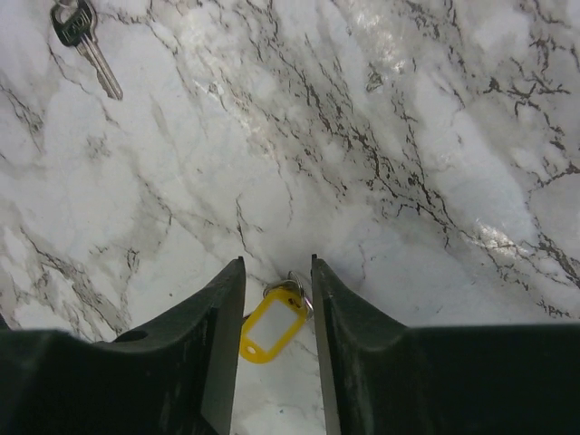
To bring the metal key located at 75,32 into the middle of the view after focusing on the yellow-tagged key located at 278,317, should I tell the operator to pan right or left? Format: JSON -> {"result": "left"}
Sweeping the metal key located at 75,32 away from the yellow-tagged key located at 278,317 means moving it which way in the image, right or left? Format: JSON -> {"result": "left"}
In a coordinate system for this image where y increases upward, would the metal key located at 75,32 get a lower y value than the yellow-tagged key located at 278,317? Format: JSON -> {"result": "no"}
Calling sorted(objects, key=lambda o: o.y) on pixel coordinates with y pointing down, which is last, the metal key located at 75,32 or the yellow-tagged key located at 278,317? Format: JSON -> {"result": "the yellow-tagged key"}
